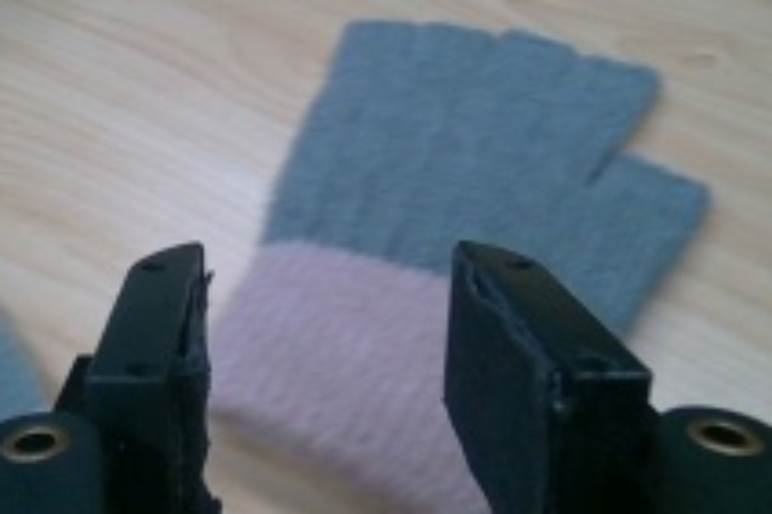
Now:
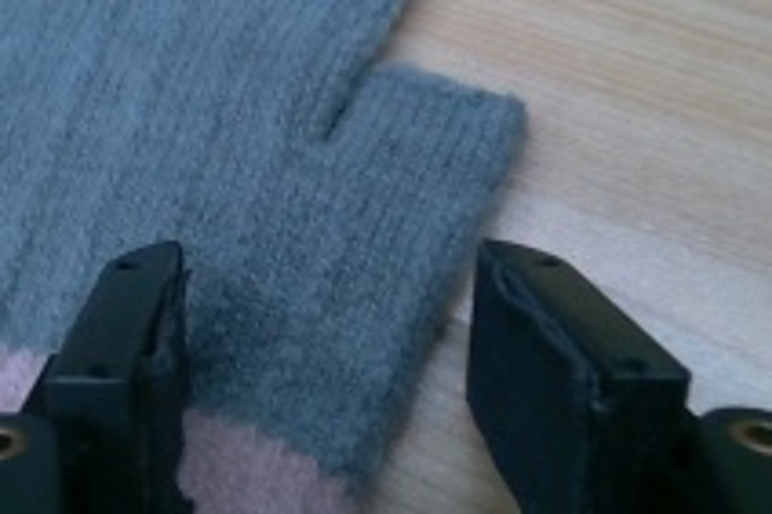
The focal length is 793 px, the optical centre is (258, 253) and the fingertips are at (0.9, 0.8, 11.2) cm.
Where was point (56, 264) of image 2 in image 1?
[426, 229]
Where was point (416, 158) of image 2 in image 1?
[644, 204]
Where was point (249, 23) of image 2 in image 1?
[540, 118]
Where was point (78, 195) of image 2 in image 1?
[438, 196]
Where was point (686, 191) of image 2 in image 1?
out of view
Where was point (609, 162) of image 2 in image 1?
[759, 231]
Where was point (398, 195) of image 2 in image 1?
[634, 220]
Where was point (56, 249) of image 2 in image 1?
[426, 222]
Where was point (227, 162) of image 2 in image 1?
[532, 187]
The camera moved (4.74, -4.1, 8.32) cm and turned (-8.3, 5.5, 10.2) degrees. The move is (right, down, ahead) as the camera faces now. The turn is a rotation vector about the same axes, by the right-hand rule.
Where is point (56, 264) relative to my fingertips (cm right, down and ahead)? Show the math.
Match in image 1: (426, 229)
Lens distortion: small
Corrected for the turn = (426, 229) rotated by (8.3, -5.5, -10.2) degrees = (333, 92)
Disparity in x = 333 - 56 = 277 px
Pixels from centre = 333 - 258 = 75 px
Depth = (focal length × move right - pixels from centre × move ahead) / disparity = (793 × 4.74 - 75 × 8.32) / 277 = (3758.82 - 624) / 277 = 3134.82 / 277 = 11.3 cm
Right of the camera = (x - centre x) × depth / focal length = (56 - 258) × 11.3 / 793 = -2.9 cm
Down from the camera = (y - centre y) × depth / focal length = (264 - 253) × 11.3 / 793 = 0.2 cm
Offset = (right, down, depth) - fingertips = (-2.9, 0.2, 11.3) - (0.9, 0.8, 11.2) = (-3.8, -0.6, 0.1) cm
Would the fingertips close on that exact spot? maybe
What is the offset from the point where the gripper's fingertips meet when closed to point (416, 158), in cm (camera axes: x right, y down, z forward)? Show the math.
Match in image 1: (644, 204)
Lens distortion: small
Corrected for the turn = (644, 204) rotated by (8.3, -5.5, -10.2) degrees = (538, 31)
Disparity in y = 31 - 158 = -127 px
Pixels from centre = 31 - 253 = -222 px
Depth = (focal length × move down - pixels from centre × move ahead) / disparity = (793 × (-4.1) - (-222) × 8.32) / (-127) = (-3251.3 - (-1847.04)) / (-127) = -1404.26 / (-127) = 11.1 cm
Right of the camera = (x - centre x) × depth / focal length = (416 - 258) × 11.1 / 793 = 2.2 cm
Down from the camera = (y - centre y) × depth / focal length = (158 - 253) × 11.1 / 793 = -1.3 cm
Offset = (right, down, depth) - fingertips = (2.2, -1.3, 11.1) - (0.9, 0.8, 11.2) = (1.3, -2.1, -0.1) cm
Would the fingertips close on that exact spot? no
